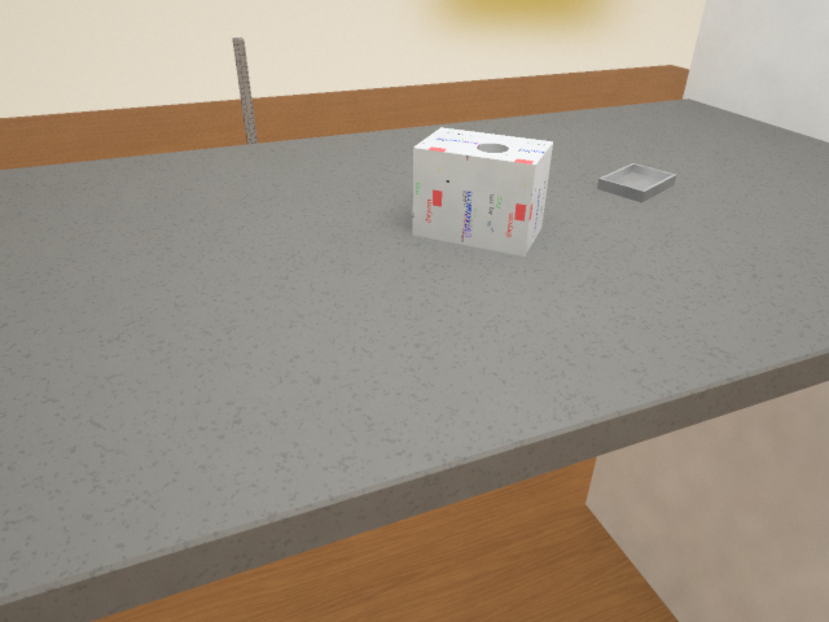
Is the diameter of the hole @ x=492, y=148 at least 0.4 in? yes
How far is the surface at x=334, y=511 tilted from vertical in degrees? 0°
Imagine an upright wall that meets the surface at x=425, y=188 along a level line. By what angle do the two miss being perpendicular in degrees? 90°
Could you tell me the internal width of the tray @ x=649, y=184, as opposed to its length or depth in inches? 1.6 in
